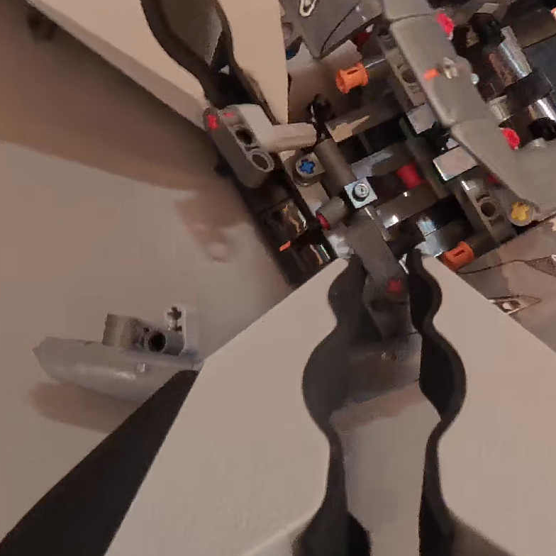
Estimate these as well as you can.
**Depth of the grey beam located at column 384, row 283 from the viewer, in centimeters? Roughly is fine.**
16 cm

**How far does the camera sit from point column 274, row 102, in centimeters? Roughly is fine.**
17 cm

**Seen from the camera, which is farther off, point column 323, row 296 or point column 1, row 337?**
point column 1, row 337

